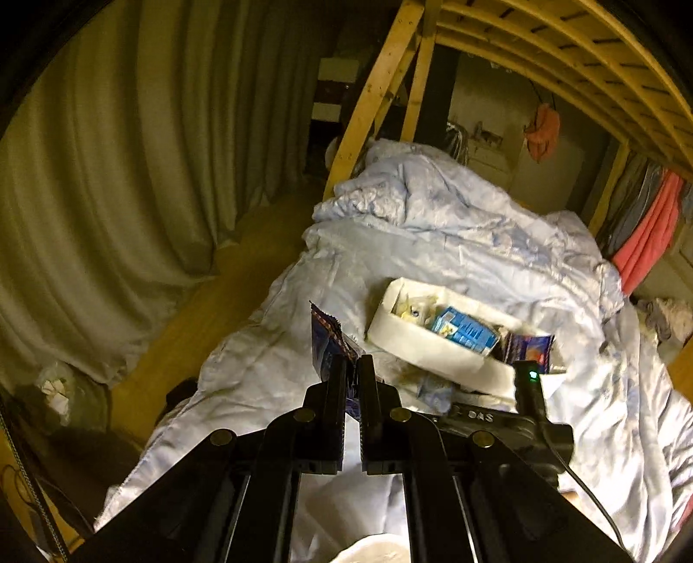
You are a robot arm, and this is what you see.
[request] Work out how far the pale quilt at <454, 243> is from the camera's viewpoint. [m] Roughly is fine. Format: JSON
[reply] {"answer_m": 0.60}
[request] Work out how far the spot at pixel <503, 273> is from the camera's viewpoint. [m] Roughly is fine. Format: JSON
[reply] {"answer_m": 0.55}
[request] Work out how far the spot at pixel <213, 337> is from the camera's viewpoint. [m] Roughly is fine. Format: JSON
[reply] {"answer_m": 0.87}
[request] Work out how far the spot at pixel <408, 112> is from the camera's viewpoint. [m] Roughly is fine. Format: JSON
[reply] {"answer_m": 0.86}
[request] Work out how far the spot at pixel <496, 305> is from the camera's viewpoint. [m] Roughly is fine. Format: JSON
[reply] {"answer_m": 0.52}
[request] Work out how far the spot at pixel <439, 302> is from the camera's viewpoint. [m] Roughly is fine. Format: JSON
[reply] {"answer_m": 0.44}
